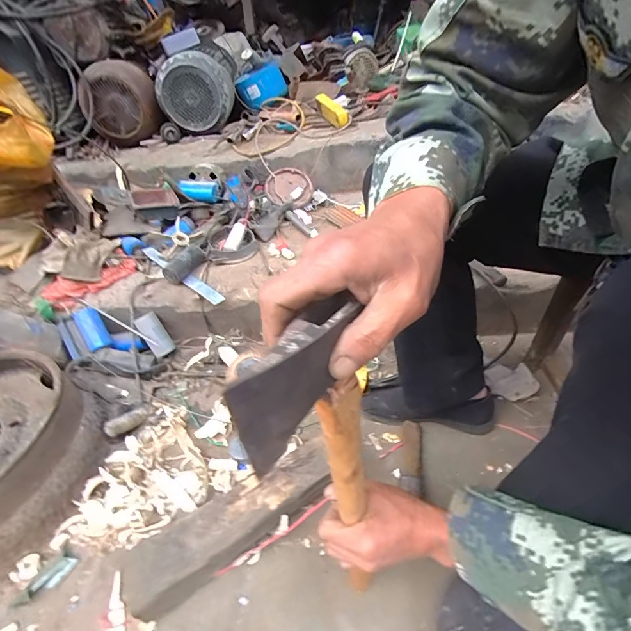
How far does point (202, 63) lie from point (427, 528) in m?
1.481

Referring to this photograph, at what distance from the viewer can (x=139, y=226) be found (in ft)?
3.402

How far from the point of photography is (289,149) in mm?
1174

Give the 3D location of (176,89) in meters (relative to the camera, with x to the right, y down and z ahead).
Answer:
(-0.493, -0.804, 1.281)

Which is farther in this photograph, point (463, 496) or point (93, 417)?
point (93, 417)

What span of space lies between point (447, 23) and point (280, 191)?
0.864 metres

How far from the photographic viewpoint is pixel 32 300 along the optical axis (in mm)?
985

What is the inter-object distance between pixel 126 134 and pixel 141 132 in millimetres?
64

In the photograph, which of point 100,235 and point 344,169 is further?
point 344,169

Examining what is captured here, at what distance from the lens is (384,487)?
1.343ft

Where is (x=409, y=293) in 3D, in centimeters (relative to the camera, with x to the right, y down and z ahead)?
(5.5, -1.3, 21.1)

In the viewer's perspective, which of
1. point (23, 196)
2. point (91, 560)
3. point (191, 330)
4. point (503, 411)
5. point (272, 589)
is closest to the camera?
point (272, 589)

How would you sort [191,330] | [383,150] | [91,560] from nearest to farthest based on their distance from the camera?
[383,150]
[91,560]
[191,330]

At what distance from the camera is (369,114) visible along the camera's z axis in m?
1.279

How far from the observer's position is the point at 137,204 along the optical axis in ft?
3.411

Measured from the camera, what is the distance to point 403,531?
37.5 cm

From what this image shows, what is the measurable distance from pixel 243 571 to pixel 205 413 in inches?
13.04

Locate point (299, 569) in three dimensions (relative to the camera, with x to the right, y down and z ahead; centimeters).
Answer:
(-2.4, 38.0, 54.5)

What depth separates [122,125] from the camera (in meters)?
1.370

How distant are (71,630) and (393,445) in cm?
55.9

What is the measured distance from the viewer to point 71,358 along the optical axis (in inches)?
35.43

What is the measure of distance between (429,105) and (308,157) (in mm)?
911

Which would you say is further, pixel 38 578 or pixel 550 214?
pixel 38 578
